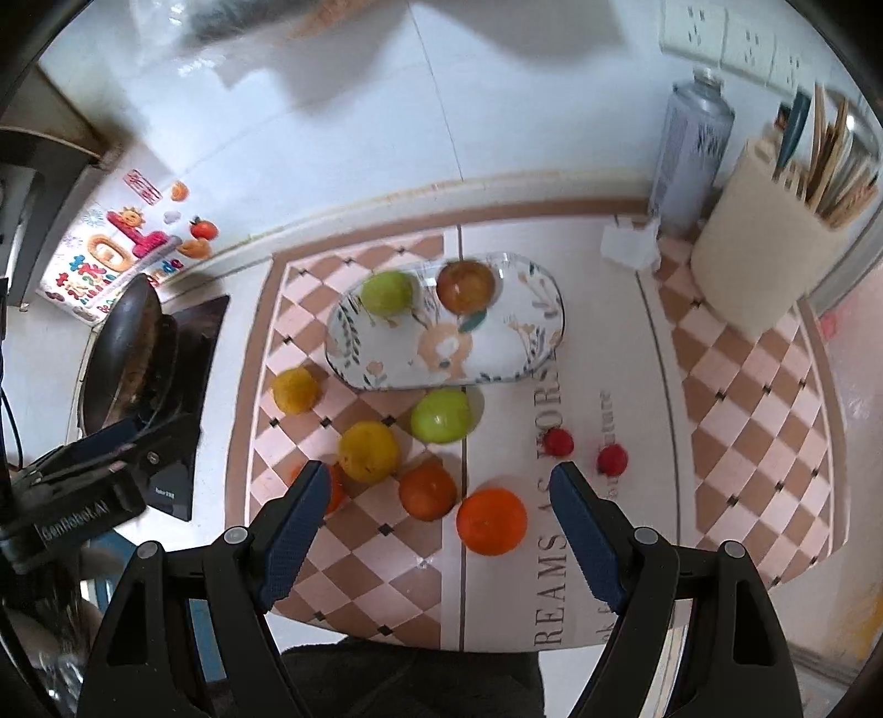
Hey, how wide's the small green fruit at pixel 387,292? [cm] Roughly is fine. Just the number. 6
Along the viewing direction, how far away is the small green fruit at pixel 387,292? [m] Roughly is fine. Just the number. 0.37
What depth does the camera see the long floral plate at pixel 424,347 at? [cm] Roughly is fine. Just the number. 39
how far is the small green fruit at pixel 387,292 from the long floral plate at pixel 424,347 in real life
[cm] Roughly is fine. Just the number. 7
